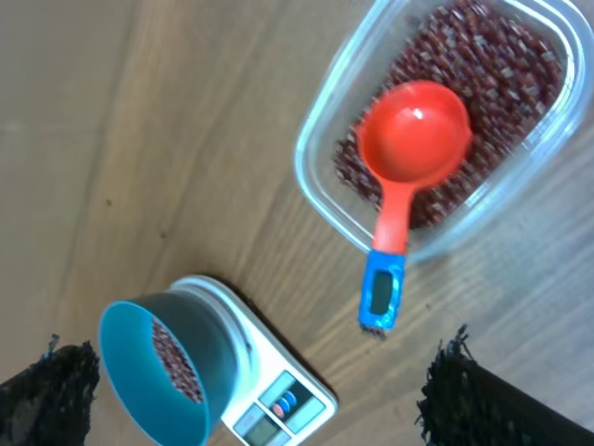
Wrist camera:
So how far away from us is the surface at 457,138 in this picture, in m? 0.251
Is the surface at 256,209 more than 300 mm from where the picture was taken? Yes.
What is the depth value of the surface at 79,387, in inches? 3.2
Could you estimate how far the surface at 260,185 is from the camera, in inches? 15.3
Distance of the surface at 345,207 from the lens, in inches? 10.9
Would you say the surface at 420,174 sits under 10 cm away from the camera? No.
